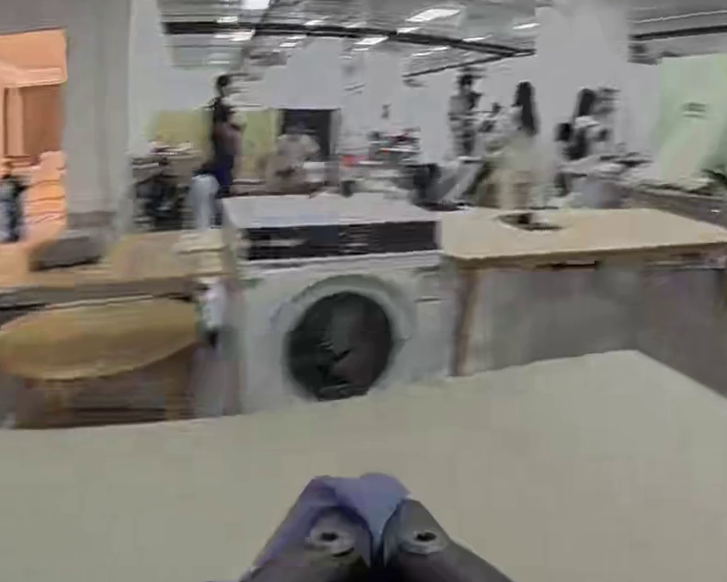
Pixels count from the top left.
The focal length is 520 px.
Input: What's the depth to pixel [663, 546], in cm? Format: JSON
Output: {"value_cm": 59.7}
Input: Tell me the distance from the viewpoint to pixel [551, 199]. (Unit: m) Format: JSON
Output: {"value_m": 4.432}
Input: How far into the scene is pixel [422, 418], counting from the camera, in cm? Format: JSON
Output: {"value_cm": 97.3}
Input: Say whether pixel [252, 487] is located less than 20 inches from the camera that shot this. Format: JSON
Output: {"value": false}
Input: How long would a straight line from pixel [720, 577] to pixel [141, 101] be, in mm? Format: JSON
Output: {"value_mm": 6876}
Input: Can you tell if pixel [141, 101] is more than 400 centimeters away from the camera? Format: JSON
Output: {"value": true}
